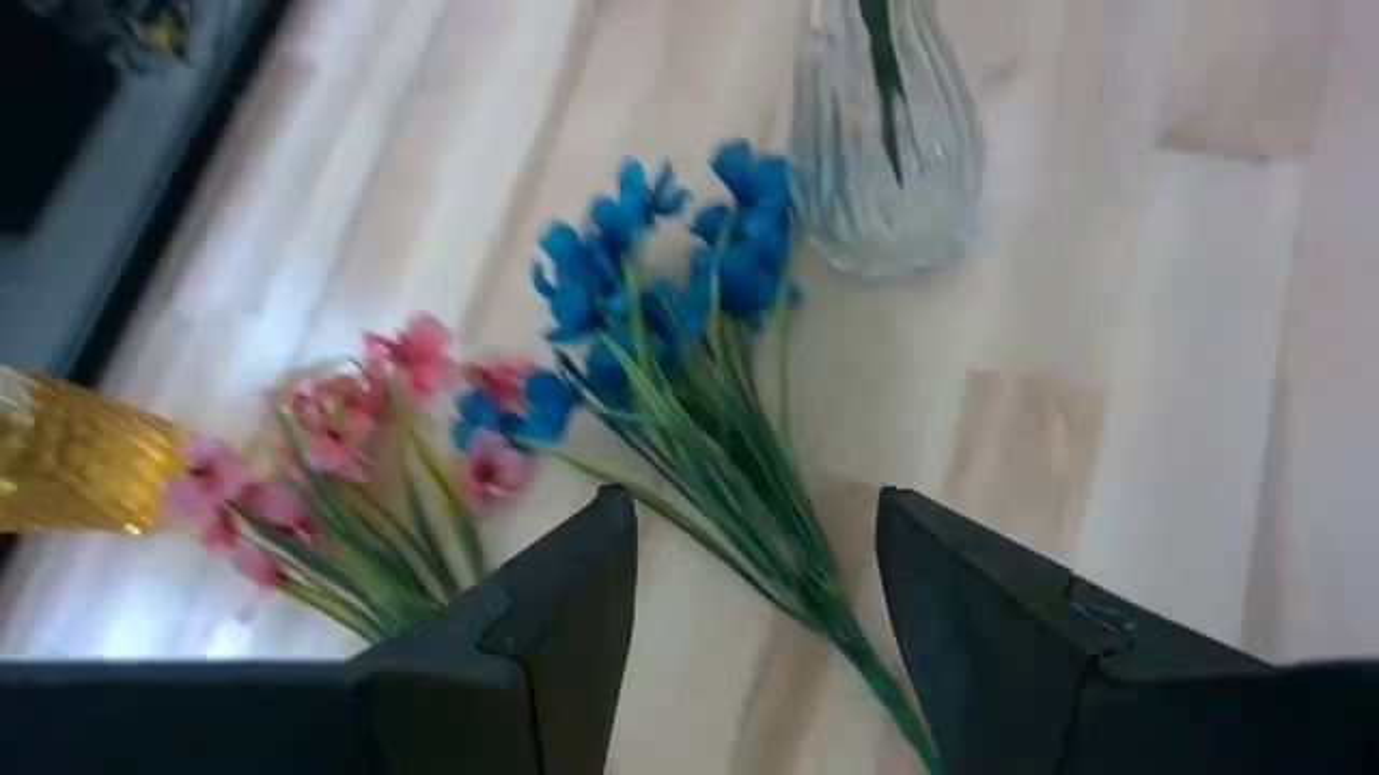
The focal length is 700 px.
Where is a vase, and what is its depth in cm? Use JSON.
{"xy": [888, 151], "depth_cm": 22.1}
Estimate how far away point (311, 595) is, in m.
0.275
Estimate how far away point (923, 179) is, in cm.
22.9
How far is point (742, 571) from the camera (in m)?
0.244
